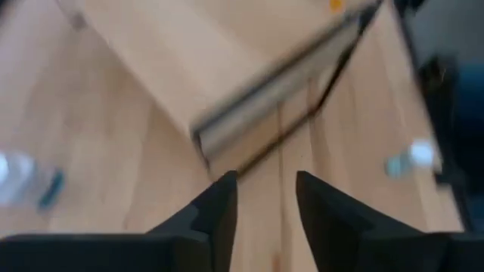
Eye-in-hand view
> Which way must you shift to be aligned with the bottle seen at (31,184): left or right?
left
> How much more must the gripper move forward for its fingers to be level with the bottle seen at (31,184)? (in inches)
5.6
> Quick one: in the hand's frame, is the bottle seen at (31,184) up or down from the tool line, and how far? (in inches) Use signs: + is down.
+3.5
